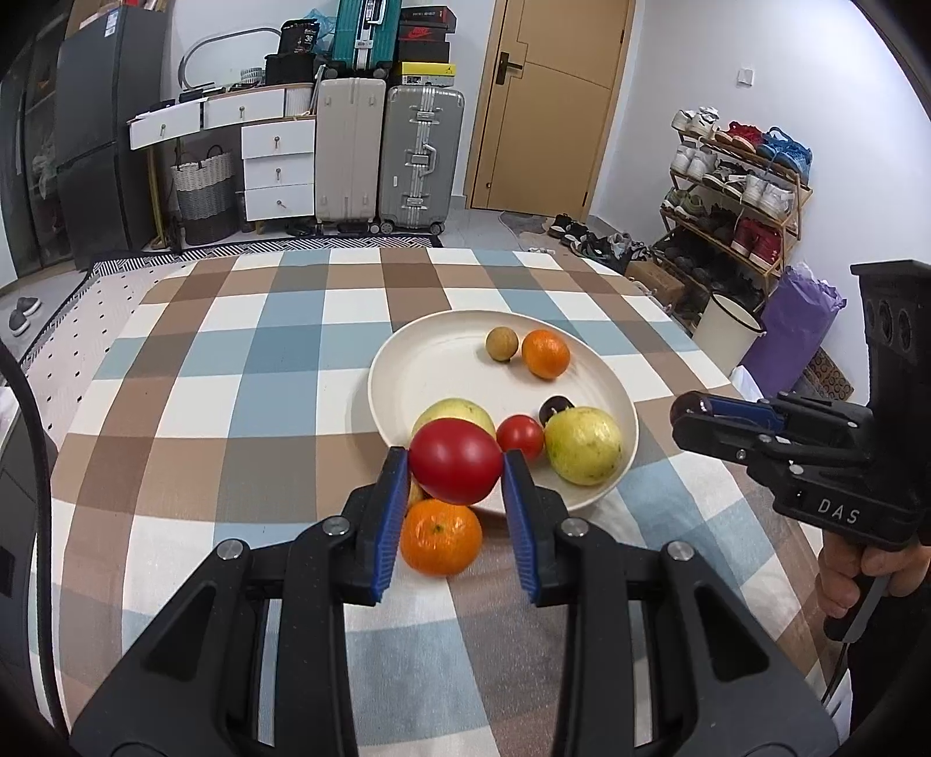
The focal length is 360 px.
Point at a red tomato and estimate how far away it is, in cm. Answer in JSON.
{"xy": [454, 458], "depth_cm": 12.4}
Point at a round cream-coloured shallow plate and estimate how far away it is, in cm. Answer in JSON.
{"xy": [437, 358], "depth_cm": 36.3}
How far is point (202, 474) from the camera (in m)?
0.223
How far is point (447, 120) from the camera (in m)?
1.721
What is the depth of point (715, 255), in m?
1.588
